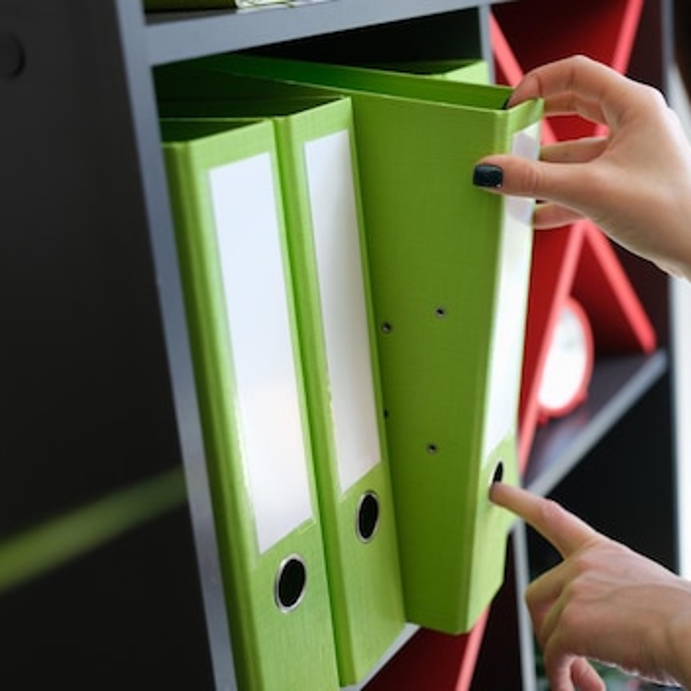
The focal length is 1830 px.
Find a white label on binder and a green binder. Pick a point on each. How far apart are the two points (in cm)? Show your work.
White label on binder: at (262, 346), depth ≈ 91.1 cm
Green binder: at (336, 366), depth ≈ 97.6 cm
Offset across the image ≈ 3.3 cm
Depth offset = 97.6 - 91.1 = 6.5 cm
Distance = √(offset across the image² + depth offset²) = √(3.3² + 6.5²) = 7.3 cm
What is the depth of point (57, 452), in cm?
88.3
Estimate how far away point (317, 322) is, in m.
0.949
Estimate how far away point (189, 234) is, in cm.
85.2
